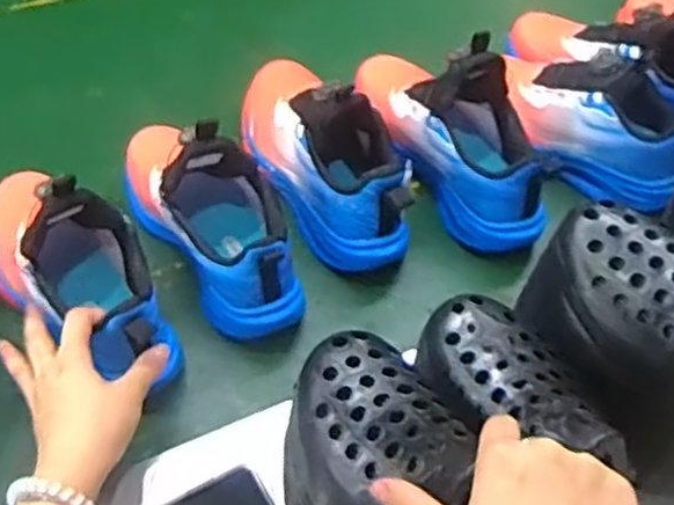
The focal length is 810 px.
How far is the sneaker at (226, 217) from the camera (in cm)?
65.0
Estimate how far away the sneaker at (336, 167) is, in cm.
72.3
